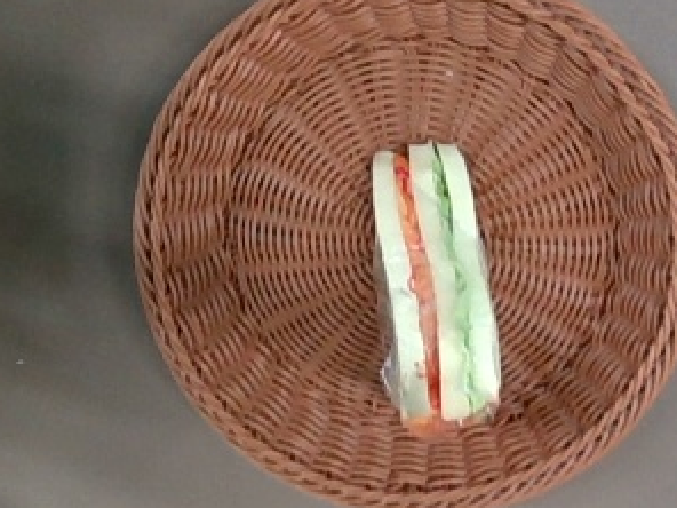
Holding which one near the lens would let the robot see less of the scene, the sandwich or the basket at x=369, y=56?
the basket
If the sandwich gets towed away from the middle of the image, which side goes first, left or right?
right
For a close-range photo scan at the same distance, which of the sandwich or the basket at x=369, y=56 would take more shots to cover completely?
the basket
Which way should I slide the picture under the crop box to centre the sandwich, right or left?
left
